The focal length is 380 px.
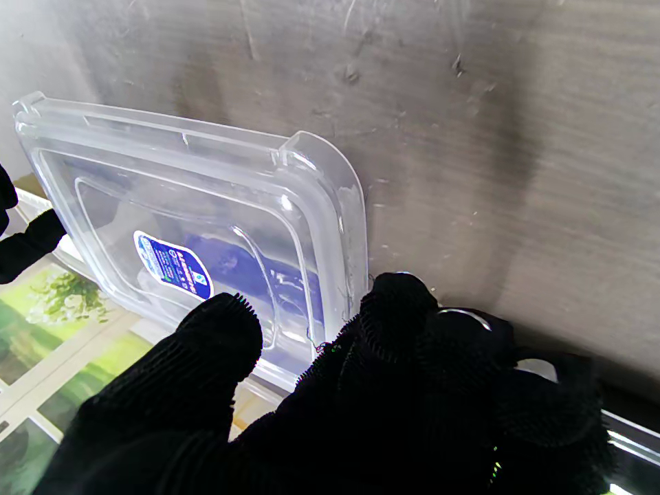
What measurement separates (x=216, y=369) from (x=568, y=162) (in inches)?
5.71

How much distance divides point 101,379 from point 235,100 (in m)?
0.549

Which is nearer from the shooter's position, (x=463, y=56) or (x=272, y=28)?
(x=463, y=56)

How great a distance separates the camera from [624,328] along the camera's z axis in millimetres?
179

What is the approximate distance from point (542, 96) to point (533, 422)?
0.111 metres

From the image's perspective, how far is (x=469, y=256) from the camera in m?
0.200

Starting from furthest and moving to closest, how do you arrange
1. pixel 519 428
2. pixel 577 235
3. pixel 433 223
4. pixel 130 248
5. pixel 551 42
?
pixel 130 248, pixel 433 223, pixel 577 235, pixel 551 42, pixel 519 428

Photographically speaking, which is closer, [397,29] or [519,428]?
[519,428]

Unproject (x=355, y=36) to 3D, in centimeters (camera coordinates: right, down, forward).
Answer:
(1.0, -8.5, 15.5)

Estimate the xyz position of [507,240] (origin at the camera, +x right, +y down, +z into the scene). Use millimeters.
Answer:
(86, -3, 182)

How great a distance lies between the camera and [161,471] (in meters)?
0.064

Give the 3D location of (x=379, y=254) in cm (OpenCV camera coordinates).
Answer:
(3.1, 0.4, 23.6)

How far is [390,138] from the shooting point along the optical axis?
0.178m

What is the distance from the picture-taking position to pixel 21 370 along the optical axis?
596 millimetres

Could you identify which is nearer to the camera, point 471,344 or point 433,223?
point 471,344

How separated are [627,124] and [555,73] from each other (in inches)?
1.15

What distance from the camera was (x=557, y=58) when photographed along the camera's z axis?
4.94 inches

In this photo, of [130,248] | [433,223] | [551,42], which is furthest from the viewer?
[130,248]

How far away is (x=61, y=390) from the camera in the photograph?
0.561m

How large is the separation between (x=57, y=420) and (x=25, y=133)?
0.488m

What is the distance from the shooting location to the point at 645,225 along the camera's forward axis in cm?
14.4

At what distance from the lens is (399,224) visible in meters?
0.212

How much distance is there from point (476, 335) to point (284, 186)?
0.253ft
